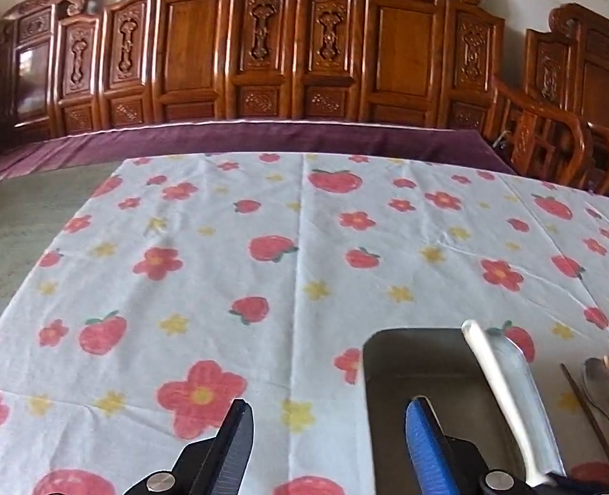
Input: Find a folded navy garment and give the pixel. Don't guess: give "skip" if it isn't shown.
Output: skip
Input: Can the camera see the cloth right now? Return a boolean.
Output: True
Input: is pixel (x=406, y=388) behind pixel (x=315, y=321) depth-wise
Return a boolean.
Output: False
